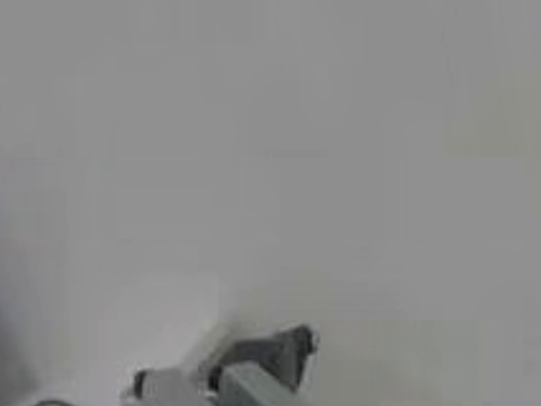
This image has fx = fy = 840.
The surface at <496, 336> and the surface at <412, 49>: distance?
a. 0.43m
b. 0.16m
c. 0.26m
c

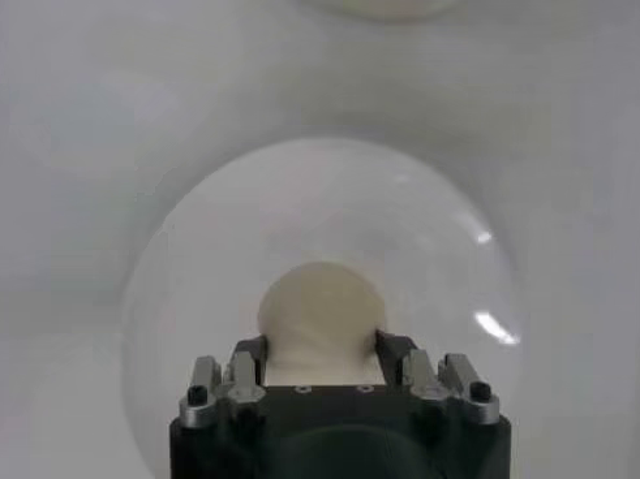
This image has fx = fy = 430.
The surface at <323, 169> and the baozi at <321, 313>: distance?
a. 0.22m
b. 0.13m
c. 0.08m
b

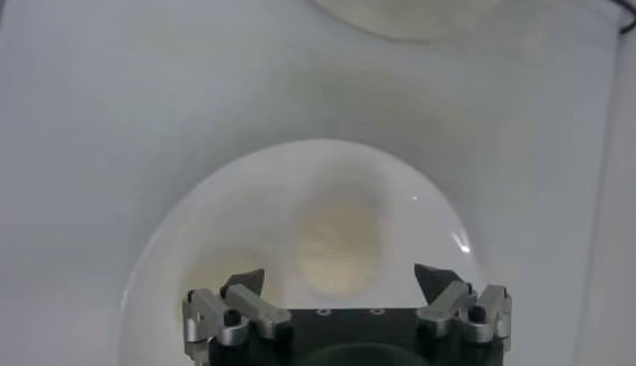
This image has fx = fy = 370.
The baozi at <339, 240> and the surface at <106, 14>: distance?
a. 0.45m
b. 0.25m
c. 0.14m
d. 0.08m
b

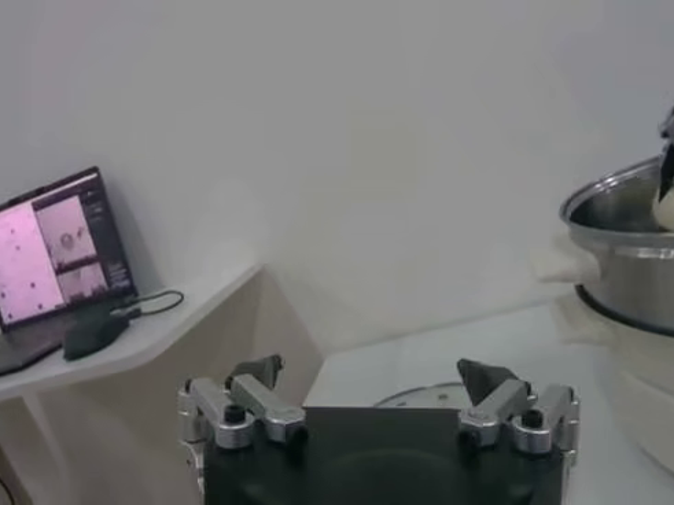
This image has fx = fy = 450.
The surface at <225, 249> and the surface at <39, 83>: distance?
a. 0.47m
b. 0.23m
a

